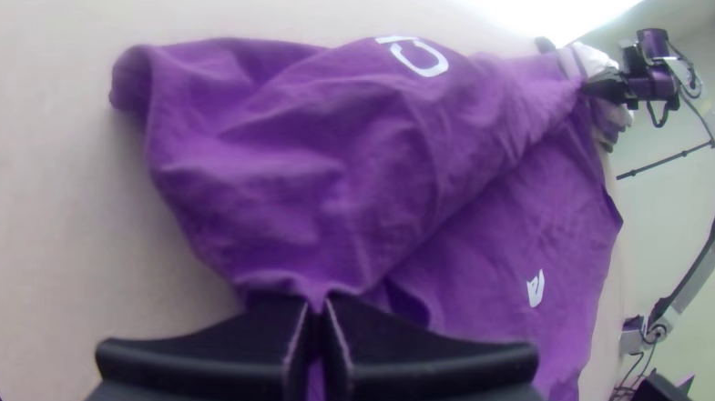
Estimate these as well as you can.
Subtracting the depth of the point at (424, 312) from that of the point at (461, 257) gives 3.1 cm.
Looking at the point at (495, 126) and the point at (284, 132), what sits nearer the lens is the point at (284, 132).
Along the camera's viewing axis, the point at (84, 170) is 9.2 cm out.
The estimated depth of the point at (177, 184) from the camera is 9.3 cm.
The distance of the point at (495, 126) from the point at (170, 9) is about 20.4 cm.
